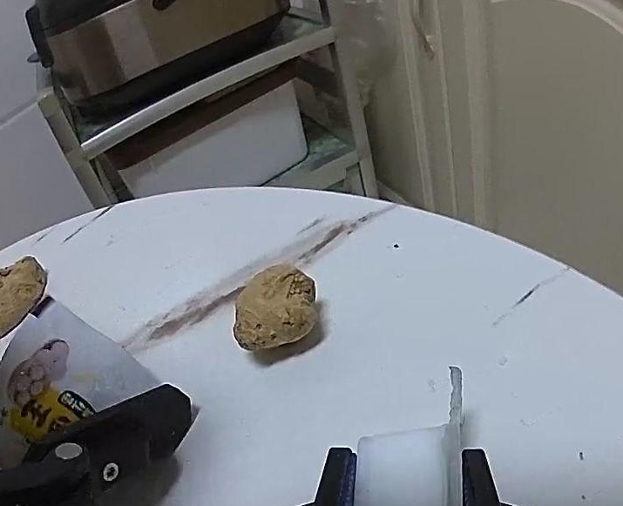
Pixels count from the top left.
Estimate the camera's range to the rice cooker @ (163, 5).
581 millimetres
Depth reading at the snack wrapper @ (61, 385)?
141 millimetres
